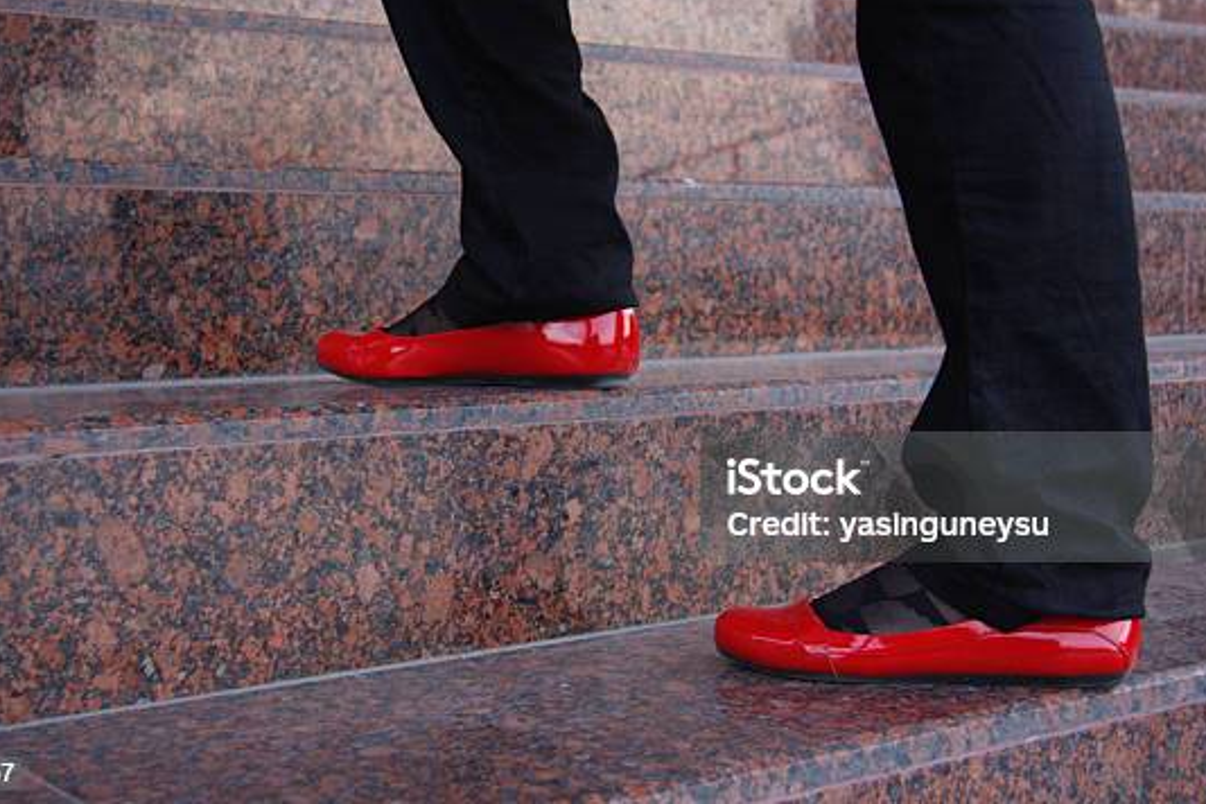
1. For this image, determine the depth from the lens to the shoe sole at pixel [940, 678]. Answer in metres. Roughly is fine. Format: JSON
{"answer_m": 1.4}
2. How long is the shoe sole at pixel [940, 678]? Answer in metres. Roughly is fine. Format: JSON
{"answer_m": 0.2}
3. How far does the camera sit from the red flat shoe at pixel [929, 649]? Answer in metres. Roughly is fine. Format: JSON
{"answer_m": 1.4}
